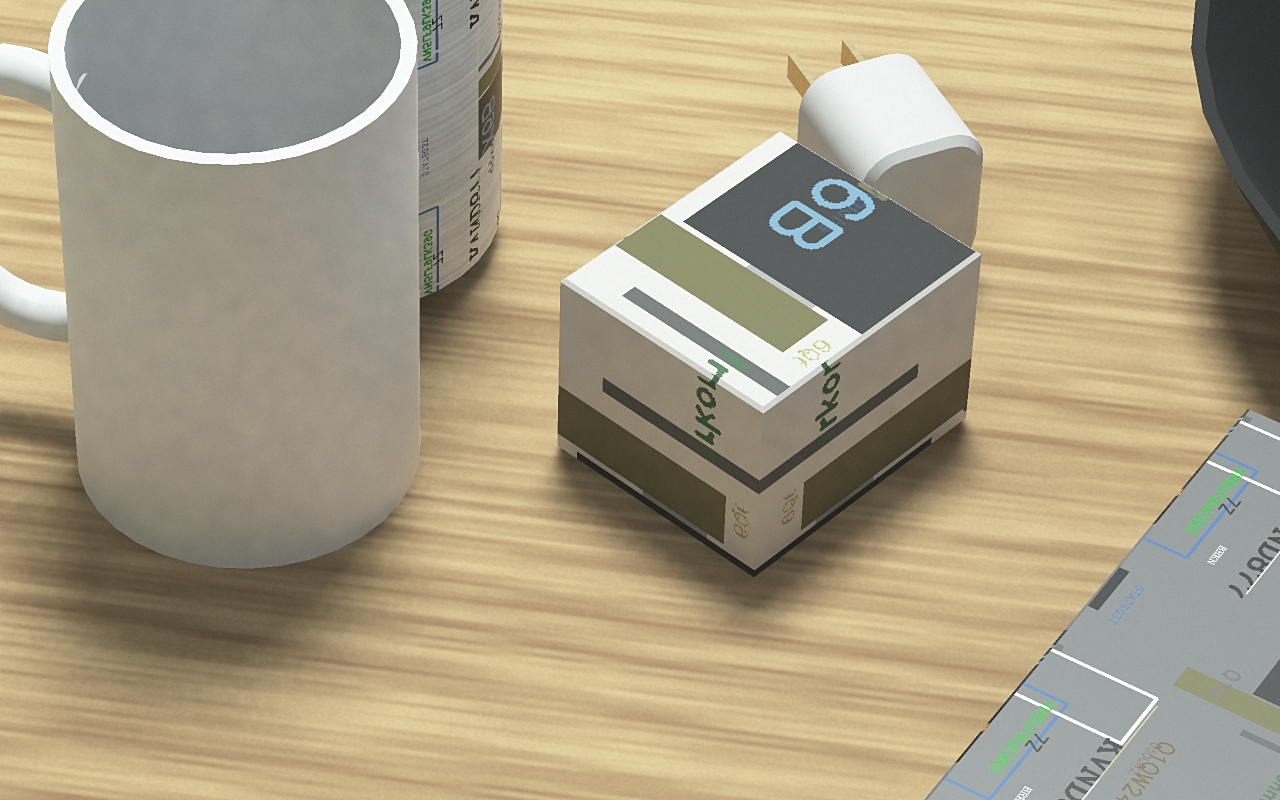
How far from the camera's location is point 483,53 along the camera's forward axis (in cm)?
101.0

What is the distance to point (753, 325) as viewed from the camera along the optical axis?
3.193ft

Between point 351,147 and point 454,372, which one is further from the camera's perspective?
point 454,372

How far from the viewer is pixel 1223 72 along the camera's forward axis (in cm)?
104.7

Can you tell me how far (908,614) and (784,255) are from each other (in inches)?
2.94

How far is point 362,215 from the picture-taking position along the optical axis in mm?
937

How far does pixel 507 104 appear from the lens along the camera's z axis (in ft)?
3.582

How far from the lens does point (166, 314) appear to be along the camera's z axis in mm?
943

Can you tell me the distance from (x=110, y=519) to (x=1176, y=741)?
0.764 ft

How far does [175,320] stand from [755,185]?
0.424 feet

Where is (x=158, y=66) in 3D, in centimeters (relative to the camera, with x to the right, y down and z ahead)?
(-9.4, -6.5, 97.8)

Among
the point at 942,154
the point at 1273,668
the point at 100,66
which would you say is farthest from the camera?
the point at 942,154

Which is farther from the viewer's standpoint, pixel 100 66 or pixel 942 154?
pixel 942 154

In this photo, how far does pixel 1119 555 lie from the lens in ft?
3.263

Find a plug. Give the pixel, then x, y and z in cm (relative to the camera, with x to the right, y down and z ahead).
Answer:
[893, 136], at (5.2, -5.4, 102.8)

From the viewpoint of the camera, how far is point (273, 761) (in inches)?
37.35

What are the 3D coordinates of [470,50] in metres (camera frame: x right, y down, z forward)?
(-0.034, -0.070, 1.004)
